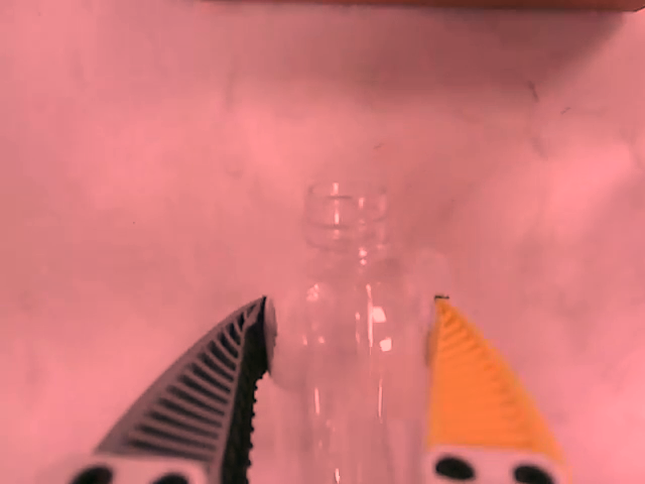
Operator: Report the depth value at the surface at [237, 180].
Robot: 0.16 m
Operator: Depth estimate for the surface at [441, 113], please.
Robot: 0.16 m
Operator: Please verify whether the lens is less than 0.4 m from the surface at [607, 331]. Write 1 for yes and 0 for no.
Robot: 1
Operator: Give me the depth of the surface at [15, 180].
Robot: 0.16 m
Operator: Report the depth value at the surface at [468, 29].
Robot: 0.16 m
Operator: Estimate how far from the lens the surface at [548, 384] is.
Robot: 0.17 m
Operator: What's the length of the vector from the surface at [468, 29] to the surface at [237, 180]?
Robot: 0.10 m
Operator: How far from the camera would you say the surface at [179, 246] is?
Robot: 0.16 m
